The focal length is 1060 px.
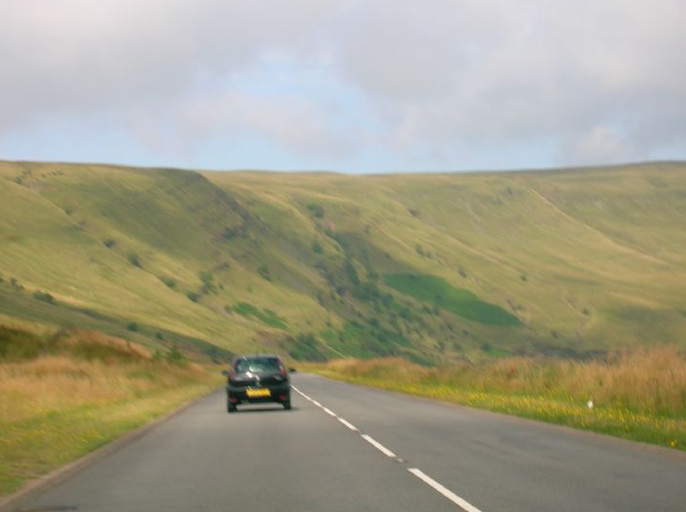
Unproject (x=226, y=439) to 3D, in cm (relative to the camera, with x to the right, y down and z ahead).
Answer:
(-245, 387, 2240)

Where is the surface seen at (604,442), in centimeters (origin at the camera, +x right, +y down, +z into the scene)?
(493, 352, 2009)

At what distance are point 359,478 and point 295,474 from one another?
1236 mm

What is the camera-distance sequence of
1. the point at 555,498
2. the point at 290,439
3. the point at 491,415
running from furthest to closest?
the point at 491,415 > the point at 290,439 > the point at 555,498

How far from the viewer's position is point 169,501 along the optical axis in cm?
1298

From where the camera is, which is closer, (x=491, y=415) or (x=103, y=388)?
(x=491, y=415)

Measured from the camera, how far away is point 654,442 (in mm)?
18873

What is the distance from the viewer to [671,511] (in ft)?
38.3

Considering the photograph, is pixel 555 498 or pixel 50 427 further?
pixel 50 427

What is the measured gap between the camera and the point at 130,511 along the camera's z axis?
12270mm

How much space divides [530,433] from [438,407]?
10.4 meters

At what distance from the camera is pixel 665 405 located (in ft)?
80.6

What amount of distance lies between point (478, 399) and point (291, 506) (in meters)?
21.8

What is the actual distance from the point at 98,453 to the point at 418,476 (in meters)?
6.67

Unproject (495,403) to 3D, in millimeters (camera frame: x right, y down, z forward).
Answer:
(4410, 4299, 30889)

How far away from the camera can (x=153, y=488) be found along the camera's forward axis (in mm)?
14348

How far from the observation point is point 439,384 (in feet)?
150

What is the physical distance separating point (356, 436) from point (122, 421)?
6.95 m

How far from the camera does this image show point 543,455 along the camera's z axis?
57.9 feet

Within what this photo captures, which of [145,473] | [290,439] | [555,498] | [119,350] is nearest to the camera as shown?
[555,498]

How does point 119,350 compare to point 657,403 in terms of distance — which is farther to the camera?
point 119,350

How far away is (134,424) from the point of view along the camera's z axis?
84.6ft

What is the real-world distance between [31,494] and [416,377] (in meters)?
40.0
